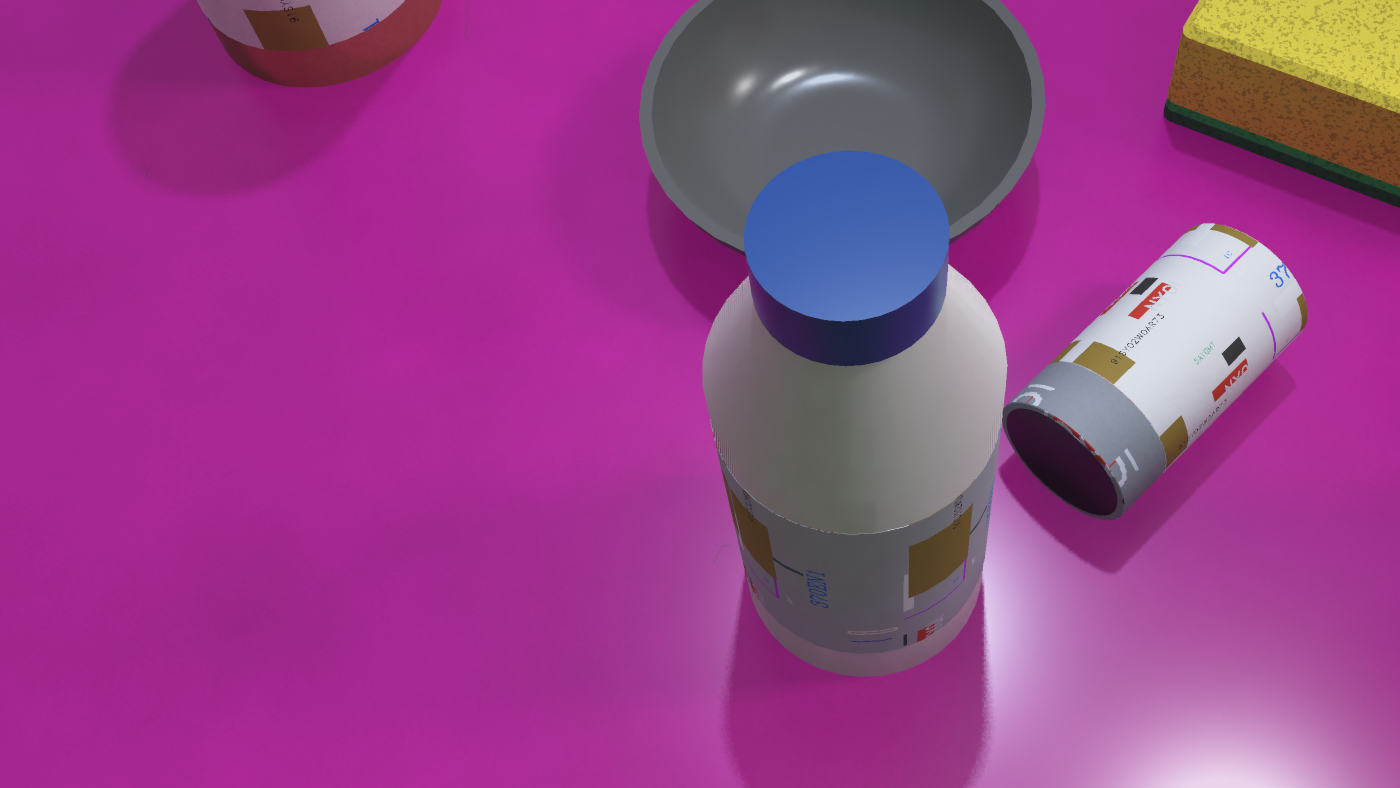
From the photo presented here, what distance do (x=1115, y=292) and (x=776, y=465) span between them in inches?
5.76

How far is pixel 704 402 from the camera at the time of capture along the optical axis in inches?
14.25

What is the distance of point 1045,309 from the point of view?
1.192 ft

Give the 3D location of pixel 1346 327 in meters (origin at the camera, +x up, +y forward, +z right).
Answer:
(0.015, 0.352, 0.147)

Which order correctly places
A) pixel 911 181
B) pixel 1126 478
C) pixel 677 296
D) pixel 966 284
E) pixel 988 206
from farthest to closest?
pixel 677 296
pixel 988 206
pixel 1126 478
pixel 966 284
pixel 911 181

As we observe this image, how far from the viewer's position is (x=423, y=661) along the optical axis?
1.113 feet

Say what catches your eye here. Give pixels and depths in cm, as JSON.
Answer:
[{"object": "battery", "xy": [1155, 369], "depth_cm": 31.7}]

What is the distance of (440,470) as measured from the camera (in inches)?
14.22

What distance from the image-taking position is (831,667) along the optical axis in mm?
325

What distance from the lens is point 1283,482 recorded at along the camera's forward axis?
33.6 centimetres

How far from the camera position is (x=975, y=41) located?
38.2cm

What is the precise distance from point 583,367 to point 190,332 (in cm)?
10.2

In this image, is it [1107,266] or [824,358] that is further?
[1107,266]

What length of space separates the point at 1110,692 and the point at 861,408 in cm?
11.7

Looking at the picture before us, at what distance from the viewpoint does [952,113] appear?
38.6 cm

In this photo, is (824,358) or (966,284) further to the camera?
(966,284)

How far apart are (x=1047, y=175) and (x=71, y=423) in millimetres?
247

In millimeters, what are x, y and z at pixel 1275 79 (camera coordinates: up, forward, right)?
(72, 353, 131)
